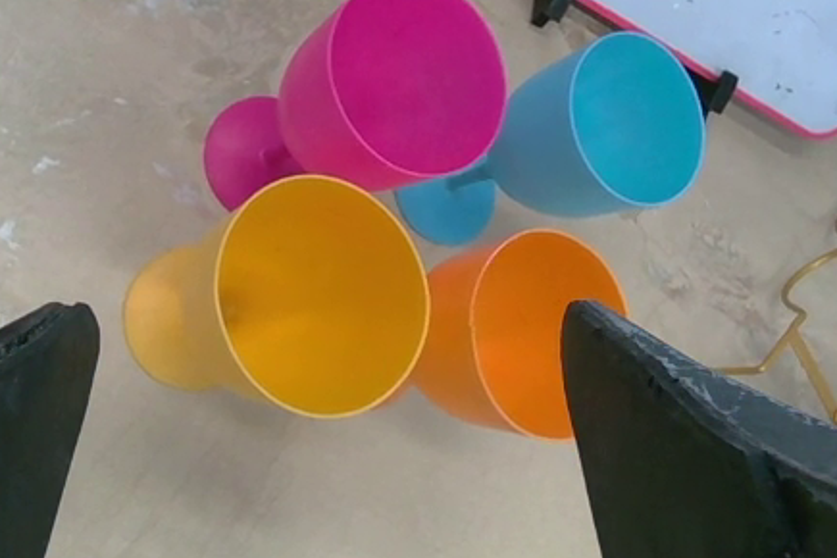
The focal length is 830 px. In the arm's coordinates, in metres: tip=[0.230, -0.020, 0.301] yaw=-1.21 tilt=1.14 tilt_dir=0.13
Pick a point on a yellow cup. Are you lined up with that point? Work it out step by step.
Yellow cup: at (279, 310)
Spot straight below the gripper: (70, 364)
Offset right in the picture: about 0.078 m
Offset up in the picture: about 0.024 m
Picture right, in the arm's axes = (cos(yaw), sin(yaw)) = (cos(-1.21), sin(-1.21)) = (0.353, -0.936)
Picture up, in the arm's axes = (-sin(yaw), cos(yaw)) = (0.936, 0.353)
Move = offset right * picture right + offset up * picture up = 0.078 * (0.353, -0.936) + 0.024 * (0.936, 0.353) = (0.050, -0.065) m
New position = tip + move = (0.230, -0.020) + (0.050, -0.065) = (0.280, -0.085) m
Distance to move = sqrt(0.050^2 + (-0.065)^2) = 0.082 m
Lined up (within 0.02 m)? 0.082 >= 0.02, so no
